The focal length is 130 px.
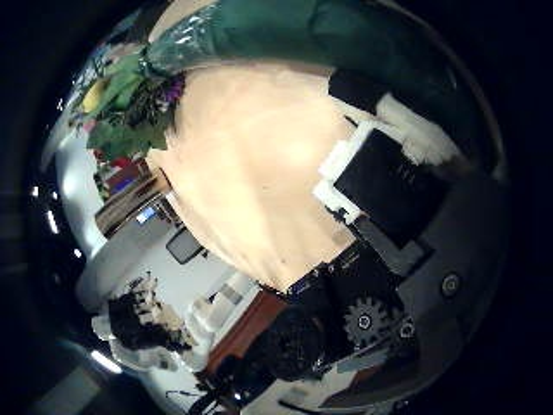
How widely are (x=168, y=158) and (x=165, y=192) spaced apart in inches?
6.77

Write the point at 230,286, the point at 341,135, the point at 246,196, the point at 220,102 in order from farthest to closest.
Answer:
the point at 230,286 > the point at 246,196 > the point at 220,102 > the point at 341,135

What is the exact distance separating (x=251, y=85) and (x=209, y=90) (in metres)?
0.051

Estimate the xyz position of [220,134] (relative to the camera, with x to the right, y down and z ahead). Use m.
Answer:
(-0.053, -0.071, 0.117)

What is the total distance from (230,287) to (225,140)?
20.77 inches

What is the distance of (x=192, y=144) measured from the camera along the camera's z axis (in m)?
0.155

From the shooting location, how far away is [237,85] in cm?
7.7

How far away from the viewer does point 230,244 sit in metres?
0.315

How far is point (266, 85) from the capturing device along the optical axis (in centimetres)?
6.8

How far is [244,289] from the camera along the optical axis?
0.464 meters

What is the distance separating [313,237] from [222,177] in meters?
0.131

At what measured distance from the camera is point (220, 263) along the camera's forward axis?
1.961 m

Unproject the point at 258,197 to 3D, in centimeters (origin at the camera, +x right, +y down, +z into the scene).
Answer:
(-1.6, -0.7, 14.3)

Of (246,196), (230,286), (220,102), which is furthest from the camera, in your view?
(230,286)

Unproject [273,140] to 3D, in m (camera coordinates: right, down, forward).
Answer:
(0.001, -0.047, 0.093)

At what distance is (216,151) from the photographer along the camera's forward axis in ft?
0.444

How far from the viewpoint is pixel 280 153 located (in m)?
0.096

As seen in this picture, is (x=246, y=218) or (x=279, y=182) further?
(x=246, y=218)

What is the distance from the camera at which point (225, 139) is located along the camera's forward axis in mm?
117

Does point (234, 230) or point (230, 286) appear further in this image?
point (230, 286)

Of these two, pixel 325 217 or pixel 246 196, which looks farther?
pixel 246 196

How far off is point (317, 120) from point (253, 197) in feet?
0.338

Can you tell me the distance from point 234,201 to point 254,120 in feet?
0.370
